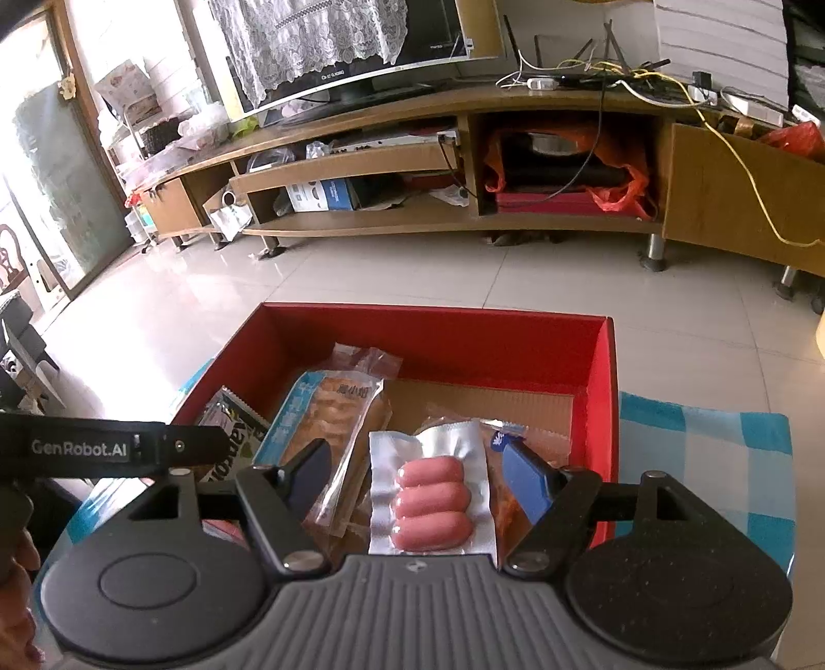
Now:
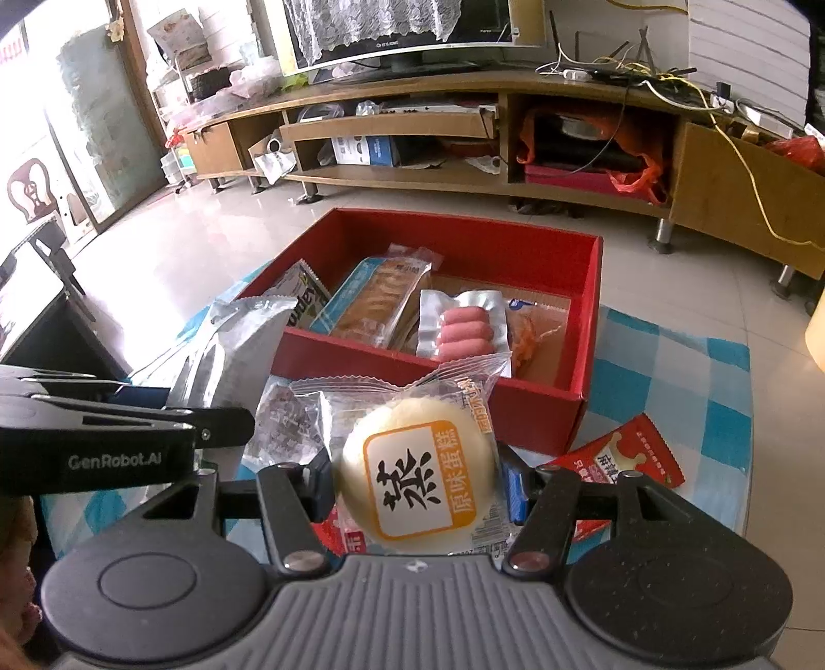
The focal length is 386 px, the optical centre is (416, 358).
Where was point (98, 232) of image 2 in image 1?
[71, 299]
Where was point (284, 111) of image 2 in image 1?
[232, 162]
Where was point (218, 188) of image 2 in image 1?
[181, 246]
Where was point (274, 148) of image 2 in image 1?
[228, 201]
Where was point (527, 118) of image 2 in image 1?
[492, 141]
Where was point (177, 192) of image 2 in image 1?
[143, 252]
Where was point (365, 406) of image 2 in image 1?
out of view
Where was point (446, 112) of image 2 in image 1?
[402, 145]
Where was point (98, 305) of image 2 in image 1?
[72, 383]
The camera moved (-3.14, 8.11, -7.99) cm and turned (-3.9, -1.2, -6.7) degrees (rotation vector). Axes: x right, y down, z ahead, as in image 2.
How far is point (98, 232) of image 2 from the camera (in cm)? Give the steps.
Same point in image 1: (71, 299)
Lens distortion: too large to triangulate
Estimated depth ≈ 184.8 cm
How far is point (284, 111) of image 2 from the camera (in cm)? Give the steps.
Same point in image 1: (232, 162)
Lens distortion: too large to triangulate
Estimated depth ≈ 98.8 cm
